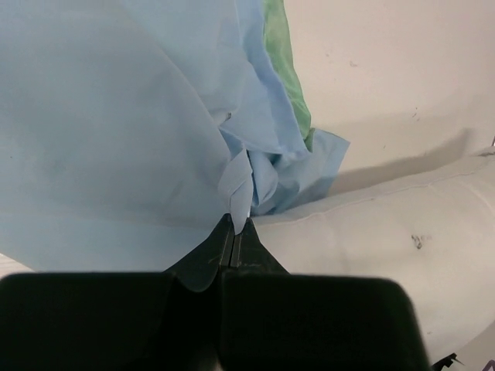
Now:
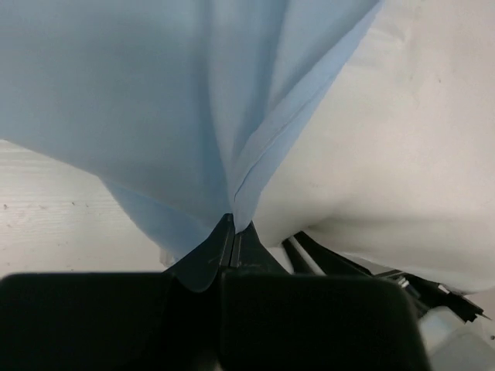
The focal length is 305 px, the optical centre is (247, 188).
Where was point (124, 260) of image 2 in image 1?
hidden
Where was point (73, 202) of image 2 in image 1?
hidden
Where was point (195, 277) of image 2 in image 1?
on the gripper
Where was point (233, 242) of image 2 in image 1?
on the gripper
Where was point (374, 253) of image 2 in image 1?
hidden
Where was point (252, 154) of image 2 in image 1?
hidden
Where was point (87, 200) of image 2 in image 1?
hidden
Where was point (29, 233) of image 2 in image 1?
hidden
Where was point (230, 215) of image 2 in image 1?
on the gripper
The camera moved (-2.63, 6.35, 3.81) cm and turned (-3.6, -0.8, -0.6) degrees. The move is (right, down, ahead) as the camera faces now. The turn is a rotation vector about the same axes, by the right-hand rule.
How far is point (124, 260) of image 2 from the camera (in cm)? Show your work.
In image 1: hidden, so can't triangulate
Depth ~ 32.6 cm
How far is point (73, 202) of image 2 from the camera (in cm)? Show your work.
In image 1: hidden, so can't triangulate
Depth ~ 28.3 cm
